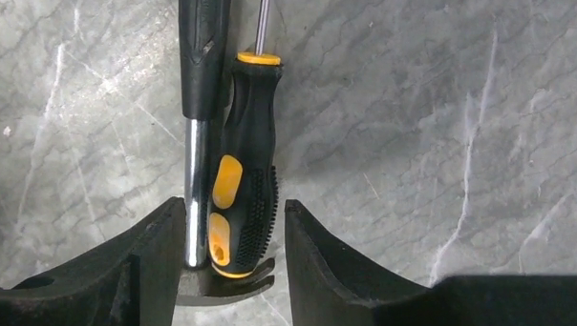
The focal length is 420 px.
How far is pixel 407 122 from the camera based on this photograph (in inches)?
6.12

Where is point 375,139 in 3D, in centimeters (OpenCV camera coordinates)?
(3.2, -0.9, 15.9)

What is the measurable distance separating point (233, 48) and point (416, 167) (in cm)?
8.2

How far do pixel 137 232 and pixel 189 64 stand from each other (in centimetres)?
6.0

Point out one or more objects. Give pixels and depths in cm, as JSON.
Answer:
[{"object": "hammer", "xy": [203, 13], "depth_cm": 12.9}, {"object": "table", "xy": [457, 71], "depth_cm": 14.7}]

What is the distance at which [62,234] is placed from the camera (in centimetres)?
17.9

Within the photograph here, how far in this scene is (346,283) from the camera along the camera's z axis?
74 mm

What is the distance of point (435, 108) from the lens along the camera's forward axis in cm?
15.3

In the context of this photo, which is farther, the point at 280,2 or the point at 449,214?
the point at 449,214

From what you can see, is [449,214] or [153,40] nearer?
[153,40]

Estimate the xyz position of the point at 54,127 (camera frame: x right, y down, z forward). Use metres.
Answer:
(-0.094, -0.014, 0.157)

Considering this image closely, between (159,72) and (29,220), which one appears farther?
(29,220)

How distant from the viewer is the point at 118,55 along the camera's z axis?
145 millimetres

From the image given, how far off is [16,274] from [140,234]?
0.135 meters

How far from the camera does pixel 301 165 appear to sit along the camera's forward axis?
163mm

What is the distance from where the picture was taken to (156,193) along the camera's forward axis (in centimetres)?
17.0

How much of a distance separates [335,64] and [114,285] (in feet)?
0.346

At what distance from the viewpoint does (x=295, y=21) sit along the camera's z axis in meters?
0.140
